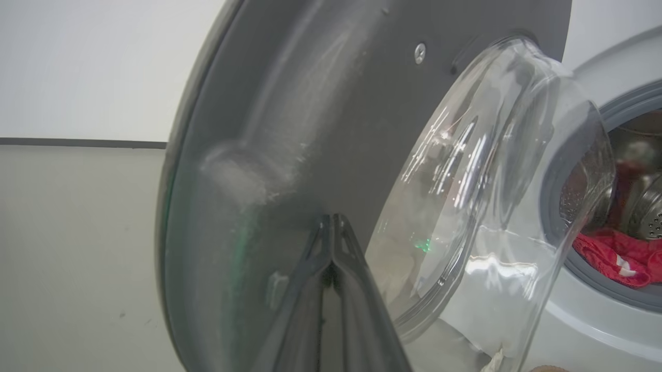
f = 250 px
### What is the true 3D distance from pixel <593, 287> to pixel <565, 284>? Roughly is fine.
0.04 m

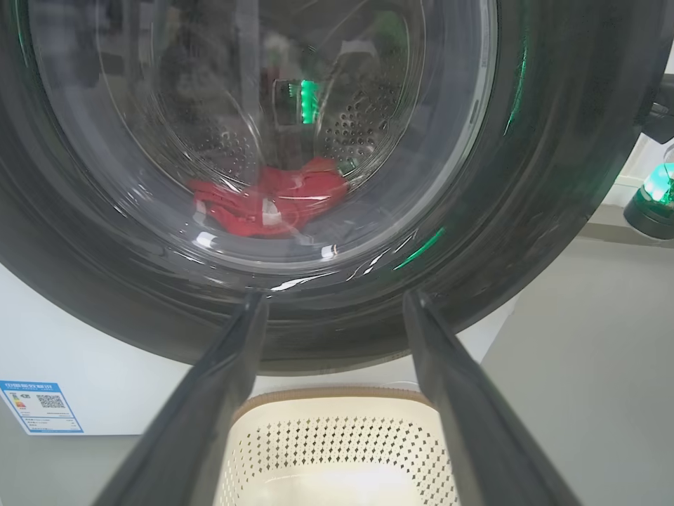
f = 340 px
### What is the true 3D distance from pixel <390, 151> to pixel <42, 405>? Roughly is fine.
0.50 m

